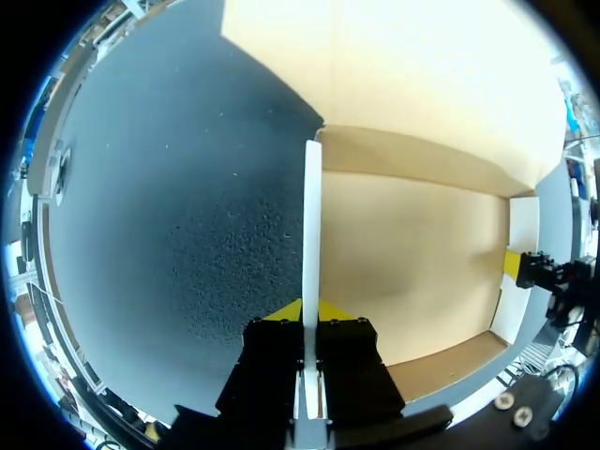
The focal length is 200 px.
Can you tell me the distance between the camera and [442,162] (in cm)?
10.5

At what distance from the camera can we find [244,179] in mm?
106

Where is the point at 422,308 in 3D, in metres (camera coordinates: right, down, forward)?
(0.077, 0.052, 0.110)

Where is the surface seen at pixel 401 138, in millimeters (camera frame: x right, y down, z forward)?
(59, -59, 105)

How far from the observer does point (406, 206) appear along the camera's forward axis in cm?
10.7

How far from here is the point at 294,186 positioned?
0.352ft

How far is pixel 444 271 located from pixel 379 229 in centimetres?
5.9

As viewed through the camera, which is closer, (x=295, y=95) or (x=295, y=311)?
(x=295, y=311)

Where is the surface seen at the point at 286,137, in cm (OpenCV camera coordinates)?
(-1.3, -5.5, 10.6)

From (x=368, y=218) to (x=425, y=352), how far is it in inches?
4.69

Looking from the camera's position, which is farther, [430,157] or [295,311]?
[430,157]

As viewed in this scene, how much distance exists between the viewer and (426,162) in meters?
0.105

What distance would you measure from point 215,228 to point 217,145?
51 millimetres

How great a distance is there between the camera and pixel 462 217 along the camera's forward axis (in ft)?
0.351

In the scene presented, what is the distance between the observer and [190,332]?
112 millimetres

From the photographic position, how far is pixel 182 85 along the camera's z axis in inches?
3.98

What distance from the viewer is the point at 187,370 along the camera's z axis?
0.115 metres

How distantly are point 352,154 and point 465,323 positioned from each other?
0.163 metres

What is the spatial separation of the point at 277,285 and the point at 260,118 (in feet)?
0.333

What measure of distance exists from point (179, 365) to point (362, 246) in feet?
0.590

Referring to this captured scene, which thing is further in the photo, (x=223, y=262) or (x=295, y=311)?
(x=223, y=262)
